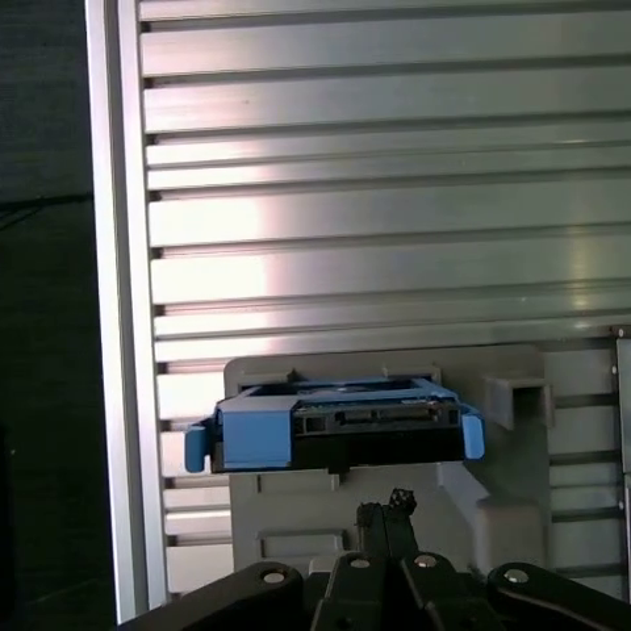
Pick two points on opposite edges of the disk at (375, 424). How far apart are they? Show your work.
Physical size ≈ 11.1 cm
Edge pixels: (189, 429), (484, 422)
Size in the image = √((484 − 189)² + (429 − 422)²) = 295 px
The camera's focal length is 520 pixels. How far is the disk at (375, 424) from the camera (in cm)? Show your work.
Distance = focal length × physical size / size in the image = 520 × 11.1 / 295 = 19.6 cm
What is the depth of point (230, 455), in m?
0.199
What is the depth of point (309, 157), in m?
0.359
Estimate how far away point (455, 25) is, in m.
0.360
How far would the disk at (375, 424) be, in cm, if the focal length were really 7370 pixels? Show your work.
Distance = focal length × physical size / size in the image = 7370 × 11.1 / 295 = 277.3 cm
